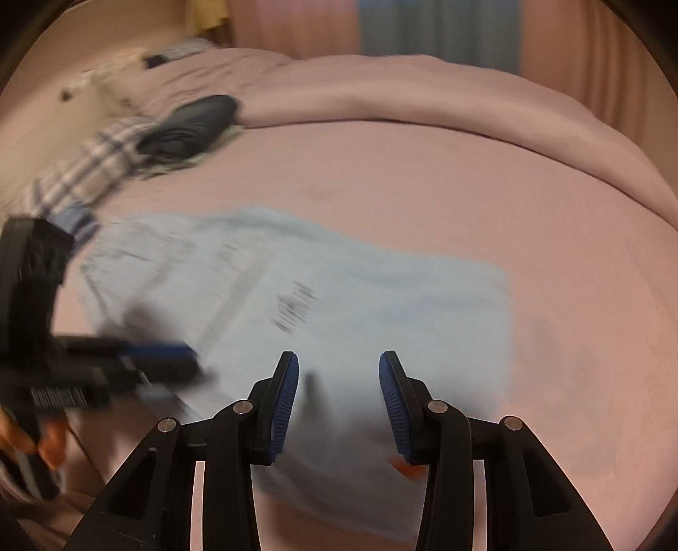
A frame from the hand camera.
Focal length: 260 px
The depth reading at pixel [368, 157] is 0.348 m.
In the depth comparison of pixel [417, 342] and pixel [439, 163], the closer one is pixel [417, 342].
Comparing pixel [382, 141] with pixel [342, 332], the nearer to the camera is pixel [342, 332].
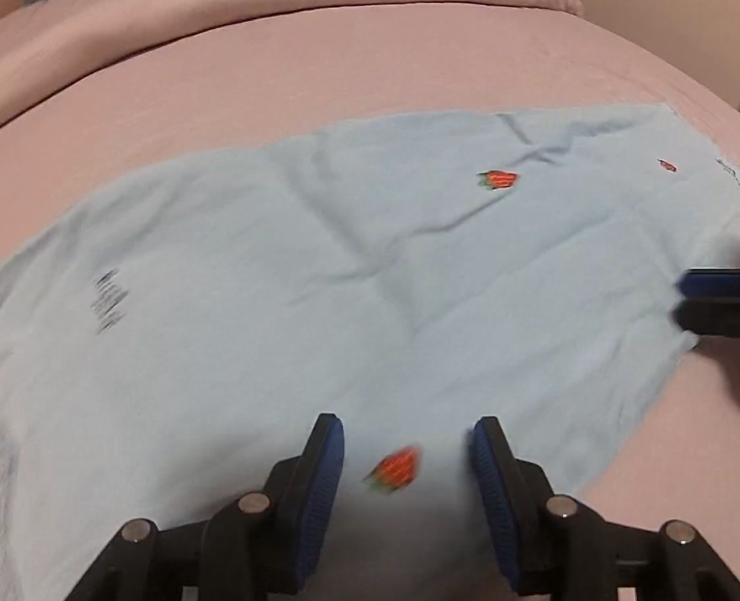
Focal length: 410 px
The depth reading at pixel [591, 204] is 0.185 m.
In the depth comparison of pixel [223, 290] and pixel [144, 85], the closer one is pixel [223, 290].
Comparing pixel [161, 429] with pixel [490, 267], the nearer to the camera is pixel [161, 429].
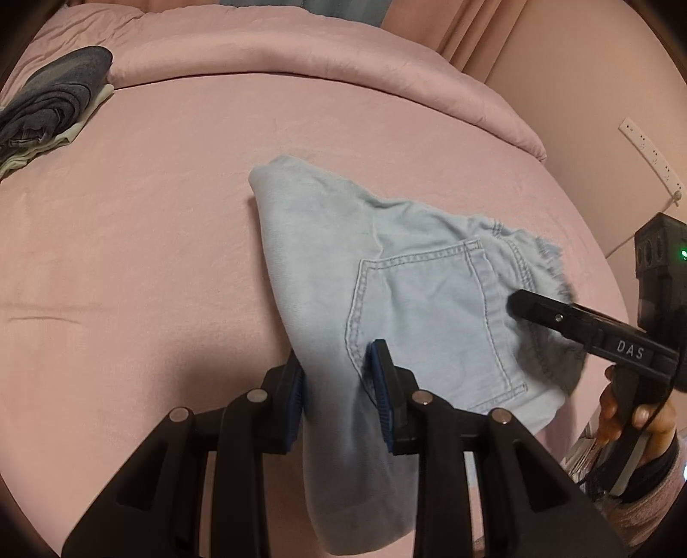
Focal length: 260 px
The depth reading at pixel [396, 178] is 0.266 m.
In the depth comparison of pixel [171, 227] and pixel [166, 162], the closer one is pixel [171, 227].
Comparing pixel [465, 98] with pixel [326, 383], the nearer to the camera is pixel [326, 383].
